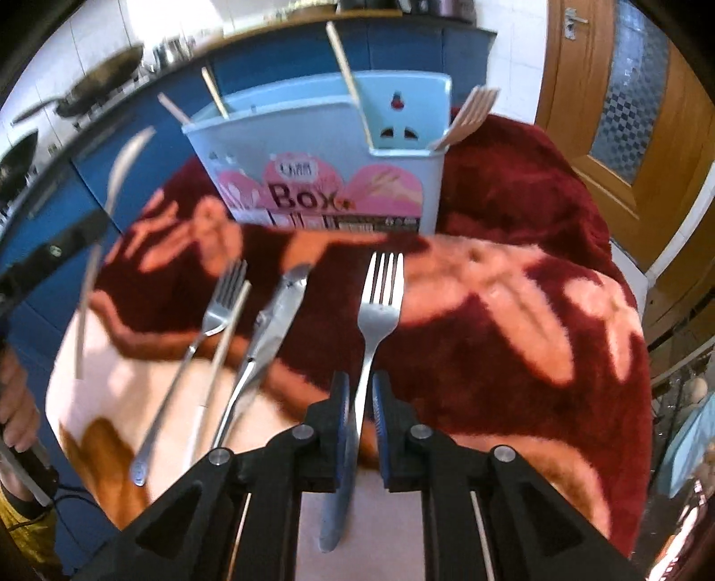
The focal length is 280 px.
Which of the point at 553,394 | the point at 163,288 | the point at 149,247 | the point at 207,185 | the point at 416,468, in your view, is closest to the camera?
the point at 416,468

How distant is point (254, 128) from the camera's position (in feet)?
0.435

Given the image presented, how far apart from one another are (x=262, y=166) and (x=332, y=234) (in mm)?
73

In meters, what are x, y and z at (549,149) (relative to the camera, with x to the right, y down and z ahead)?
(0.251, -0.211, 0.248)

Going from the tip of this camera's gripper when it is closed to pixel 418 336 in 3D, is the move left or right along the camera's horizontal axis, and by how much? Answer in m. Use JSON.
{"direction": "right", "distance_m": 0.032}

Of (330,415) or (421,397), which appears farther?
(421,397)

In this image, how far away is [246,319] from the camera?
16.6 centimetres

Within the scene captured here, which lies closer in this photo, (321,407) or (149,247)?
(321,407)

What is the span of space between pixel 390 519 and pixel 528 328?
0.424 feet

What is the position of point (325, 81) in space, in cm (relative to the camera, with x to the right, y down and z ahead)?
(-2.4, -16.6, 14.6)

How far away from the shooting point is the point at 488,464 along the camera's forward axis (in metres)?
0.064

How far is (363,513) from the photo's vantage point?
0.104 metres

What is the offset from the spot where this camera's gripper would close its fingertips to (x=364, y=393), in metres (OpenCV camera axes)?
(0.002, 0.006, 0.005)

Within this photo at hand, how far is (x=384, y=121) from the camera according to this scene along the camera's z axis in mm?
170

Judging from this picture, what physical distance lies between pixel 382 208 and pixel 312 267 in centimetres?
6.3

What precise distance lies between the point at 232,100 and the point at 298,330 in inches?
8.16

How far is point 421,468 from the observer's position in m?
0.068

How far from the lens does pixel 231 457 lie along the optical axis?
0.064 metres

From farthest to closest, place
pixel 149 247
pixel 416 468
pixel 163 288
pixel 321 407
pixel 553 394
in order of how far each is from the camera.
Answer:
1. pixel 149 247
2. pixel 163 288
3. pixel 553 394
4. pixel 321 407
5. pixel 416 468

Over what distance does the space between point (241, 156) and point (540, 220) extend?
249mm

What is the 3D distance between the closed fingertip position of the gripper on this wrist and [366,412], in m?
0.015

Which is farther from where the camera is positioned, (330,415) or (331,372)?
(331,372)

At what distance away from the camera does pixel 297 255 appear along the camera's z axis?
0.191 m

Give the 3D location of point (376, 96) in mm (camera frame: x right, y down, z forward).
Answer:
(12, -153, 152)

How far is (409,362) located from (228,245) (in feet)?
0.561

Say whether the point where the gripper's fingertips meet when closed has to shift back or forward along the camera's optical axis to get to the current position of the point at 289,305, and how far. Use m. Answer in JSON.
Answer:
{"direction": "forward", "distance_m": 0.037}

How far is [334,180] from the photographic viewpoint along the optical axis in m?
0.163
